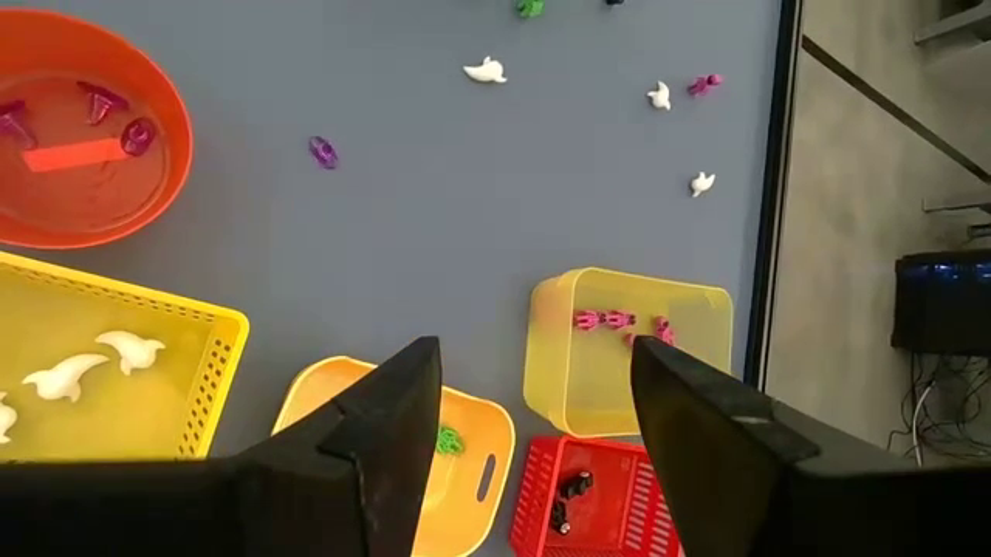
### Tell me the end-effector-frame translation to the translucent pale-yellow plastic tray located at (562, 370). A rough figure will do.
Right by 40mm, down by 138mm and forward by 226mm.

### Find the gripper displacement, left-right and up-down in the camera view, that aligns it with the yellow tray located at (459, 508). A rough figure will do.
Left by 35mm and down by 222mm.

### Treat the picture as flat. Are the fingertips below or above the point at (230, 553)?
Above.

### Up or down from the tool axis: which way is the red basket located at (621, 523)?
Down.

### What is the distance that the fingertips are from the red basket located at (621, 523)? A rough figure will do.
About 422mm.

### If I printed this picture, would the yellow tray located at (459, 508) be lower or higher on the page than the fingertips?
Lower.

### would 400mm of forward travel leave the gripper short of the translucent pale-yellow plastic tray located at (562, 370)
No.

